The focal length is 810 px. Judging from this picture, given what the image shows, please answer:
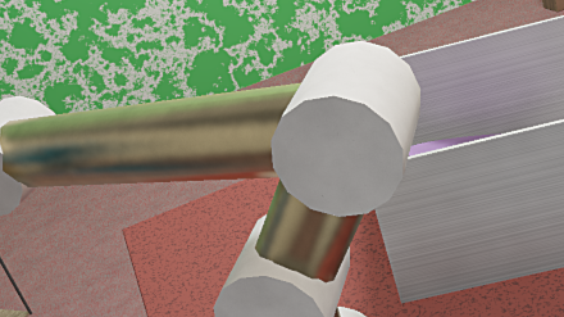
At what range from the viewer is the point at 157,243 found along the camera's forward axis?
1.179 m

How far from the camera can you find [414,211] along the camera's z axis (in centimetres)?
82.5

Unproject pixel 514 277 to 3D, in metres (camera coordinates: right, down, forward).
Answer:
(0.251, 0.128, 0.854)

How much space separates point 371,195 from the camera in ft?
2.072

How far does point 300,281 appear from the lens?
0.702m

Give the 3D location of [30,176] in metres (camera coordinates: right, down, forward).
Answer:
(-0.279, 0.021, 0.940)

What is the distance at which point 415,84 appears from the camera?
27.27 inches

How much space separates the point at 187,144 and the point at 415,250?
0.269m

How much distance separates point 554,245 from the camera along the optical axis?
834 millimetres

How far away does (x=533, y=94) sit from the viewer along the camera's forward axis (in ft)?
3.520

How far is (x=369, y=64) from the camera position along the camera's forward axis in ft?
2.151

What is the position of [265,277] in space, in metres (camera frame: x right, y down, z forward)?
(-0.014, 0.102, 0.698)

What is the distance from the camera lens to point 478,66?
1.061 meters
